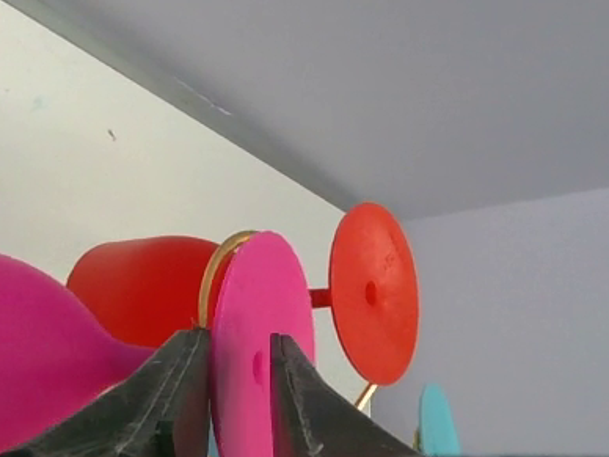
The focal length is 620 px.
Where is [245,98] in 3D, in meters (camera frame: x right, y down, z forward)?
(-0.073, -0.157, 0.756)

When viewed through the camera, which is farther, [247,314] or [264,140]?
[264,140]

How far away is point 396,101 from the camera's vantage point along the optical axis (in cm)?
76.0

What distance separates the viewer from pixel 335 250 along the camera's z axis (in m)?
0.236

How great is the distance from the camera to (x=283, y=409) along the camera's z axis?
98 millimetres

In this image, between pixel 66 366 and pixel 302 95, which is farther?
pixel 302 95

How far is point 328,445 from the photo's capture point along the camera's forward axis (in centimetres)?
7.8

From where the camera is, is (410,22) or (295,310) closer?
(295,310)

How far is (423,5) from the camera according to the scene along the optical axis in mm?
597

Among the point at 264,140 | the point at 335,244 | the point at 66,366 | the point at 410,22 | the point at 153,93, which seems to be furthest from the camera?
the point at 264,140

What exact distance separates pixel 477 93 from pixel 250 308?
2.057 ft

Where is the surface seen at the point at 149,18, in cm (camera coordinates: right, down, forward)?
(-15.5, -20.9, 61.6)

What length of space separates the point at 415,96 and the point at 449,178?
248 millimetres

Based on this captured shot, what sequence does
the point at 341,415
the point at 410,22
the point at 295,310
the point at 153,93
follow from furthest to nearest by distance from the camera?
the point at 153,93 → the point at 410,22 → the point at 295,310 → the point at 341,415

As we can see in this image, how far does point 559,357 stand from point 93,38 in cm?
78.0

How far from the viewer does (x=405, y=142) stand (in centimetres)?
85.7

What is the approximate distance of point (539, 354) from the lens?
956mm

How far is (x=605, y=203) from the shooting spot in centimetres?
97.1

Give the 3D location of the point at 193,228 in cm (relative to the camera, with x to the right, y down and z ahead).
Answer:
(-12.6, 0.0, 69.4)

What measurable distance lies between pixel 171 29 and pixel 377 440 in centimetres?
61.5

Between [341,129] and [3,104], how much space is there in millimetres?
439

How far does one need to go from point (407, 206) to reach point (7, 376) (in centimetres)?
96.1

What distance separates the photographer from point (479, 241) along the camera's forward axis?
1.056m
